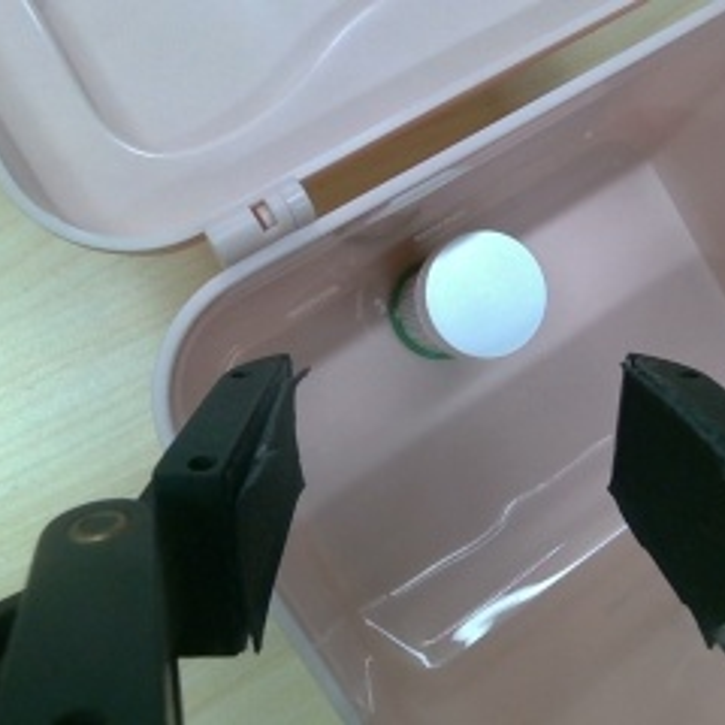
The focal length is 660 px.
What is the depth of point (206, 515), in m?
0.07
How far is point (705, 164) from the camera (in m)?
0.26
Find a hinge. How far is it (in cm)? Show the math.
Location: (270, 219)
Opposite edges: (212, 247), (306, 198)
Span in pixels = √((306 − 212)² + (247 − 198)²) = 106 px
Real span ≈ 1.9 cm
Depth = focal length × real span ÷ span in pixels = 660 × 1.9 ÷ 106 = 11.8 cm
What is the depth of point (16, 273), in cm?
22.7
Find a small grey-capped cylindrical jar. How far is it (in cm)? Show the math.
Location: (469, 297)
Opposite edges: (468, 234), (468, 357)
Span in pixels = 357 − 234 = 123 px
Real span ≈ 3.8 cm
Depth = focal length × real span ÷ span in pixels = 660 × 3.8 ÷ 123 = 20.4 cm
